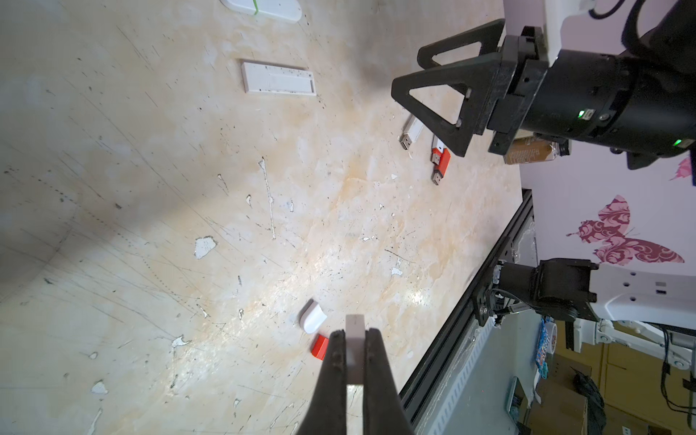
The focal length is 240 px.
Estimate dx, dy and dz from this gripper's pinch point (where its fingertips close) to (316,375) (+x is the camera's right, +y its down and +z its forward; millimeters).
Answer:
(-31, 88, 121)

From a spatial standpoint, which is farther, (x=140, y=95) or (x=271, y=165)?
(x=271, y=165)

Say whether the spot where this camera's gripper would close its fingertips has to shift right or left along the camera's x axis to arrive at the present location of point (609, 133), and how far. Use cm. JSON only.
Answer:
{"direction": "right", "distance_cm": 18.6}

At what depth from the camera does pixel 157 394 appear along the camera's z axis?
14.2 centimetres

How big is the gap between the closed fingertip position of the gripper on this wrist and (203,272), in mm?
112

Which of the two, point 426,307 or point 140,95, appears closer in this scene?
point 140,95

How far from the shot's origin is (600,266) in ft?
1.165

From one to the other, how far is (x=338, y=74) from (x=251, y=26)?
0.078 metres

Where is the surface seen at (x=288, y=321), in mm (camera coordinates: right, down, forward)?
(-50, 85, 196)

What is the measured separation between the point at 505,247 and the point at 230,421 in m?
0.541

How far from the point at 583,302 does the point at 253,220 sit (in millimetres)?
453

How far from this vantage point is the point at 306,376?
0.209 m

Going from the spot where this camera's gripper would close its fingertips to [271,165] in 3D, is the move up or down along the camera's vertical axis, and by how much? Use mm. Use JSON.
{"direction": "up", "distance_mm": 81}

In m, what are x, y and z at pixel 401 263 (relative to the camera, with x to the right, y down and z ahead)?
(0.062, 0.062, 0.296)

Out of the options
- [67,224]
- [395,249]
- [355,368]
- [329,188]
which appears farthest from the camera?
[395,249]

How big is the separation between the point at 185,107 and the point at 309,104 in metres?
0.090

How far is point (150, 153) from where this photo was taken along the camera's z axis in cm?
13.6

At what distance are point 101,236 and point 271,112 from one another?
12.0cm

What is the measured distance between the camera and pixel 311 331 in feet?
0.667

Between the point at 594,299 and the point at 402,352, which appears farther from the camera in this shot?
the point at 594,299

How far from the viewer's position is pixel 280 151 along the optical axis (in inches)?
7.36

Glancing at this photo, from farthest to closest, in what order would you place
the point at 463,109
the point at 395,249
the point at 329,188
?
1. the point at 395,249
2. the point at 329,188
3. the point at 463,109

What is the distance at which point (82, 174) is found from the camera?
11.9 centimetres

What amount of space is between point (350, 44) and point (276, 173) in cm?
14.1

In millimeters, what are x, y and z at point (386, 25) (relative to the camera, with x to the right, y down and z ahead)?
(39, -185, 263)

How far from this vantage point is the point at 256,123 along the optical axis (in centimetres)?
17.5

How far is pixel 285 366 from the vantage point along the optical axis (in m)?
0.196
